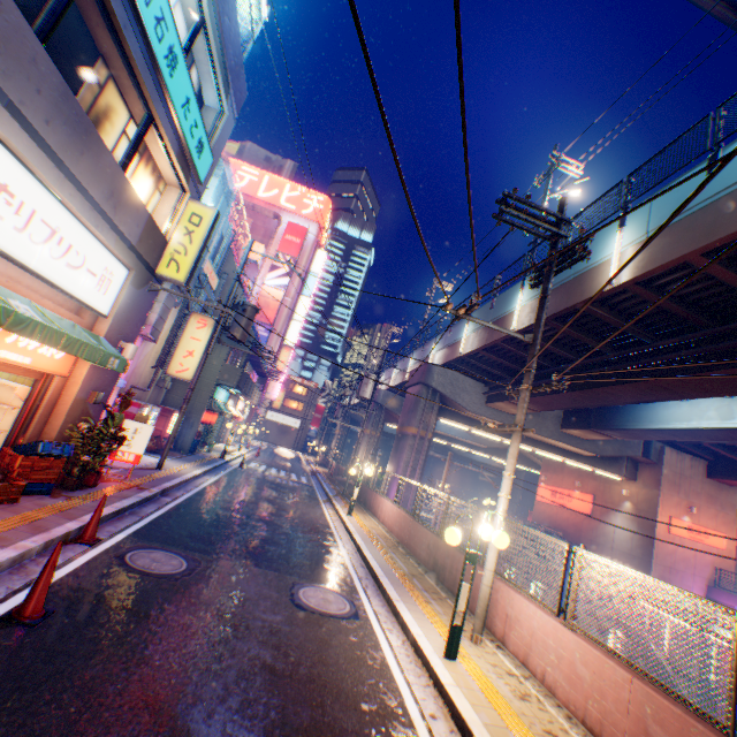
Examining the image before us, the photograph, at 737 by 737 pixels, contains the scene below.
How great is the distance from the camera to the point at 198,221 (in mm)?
10812

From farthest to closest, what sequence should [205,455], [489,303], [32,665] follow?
1. [205,455]
2. [489,303]
3. [32,665]

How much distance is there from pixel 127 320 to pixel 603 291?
13.6 m

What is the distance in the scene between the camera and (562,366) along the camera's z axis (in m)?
16.6

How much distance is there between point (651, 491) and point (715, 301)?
20145mm

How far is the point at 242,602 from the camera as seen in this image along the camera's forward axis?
20.3 feet

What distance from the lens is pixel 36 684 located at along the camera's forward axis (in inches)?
137

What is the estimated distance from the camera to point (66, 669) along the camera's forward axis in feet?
12.3

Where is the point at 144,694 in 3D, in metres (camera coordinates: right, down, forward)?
(-2.27, 3.31, 3.74)

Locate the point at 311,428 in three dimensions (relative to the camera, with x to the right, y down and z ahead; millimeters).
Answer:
(-10625, 11269, 68688)

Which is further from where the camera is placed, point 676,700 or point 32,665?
point 676,700

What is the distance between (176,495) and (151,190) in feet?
29.4

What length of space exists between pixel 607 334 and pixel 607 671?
11.6 meters

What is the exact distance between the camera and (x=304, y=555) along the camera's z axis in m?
9.61

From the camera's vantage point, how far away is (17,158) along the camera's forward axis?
545 cm

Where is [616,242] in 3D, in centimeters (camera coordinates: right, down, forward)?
(744, -378, 1105)

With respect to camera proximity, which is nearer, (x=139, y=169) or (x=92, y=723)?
(x=92, y=723)

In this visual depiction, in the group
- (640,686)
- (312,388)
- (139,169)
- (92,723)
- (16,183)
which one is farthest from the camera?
(312,388)

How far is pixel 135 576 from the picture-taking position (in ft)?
19.7

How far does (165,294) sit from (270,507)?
9.31 meters

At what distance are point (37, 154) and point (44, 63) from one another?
122 centimetres

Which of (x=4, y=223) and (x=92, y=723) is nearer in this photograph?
(x=92, y=723)

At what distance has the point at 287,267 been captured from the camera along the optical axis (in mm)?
44812
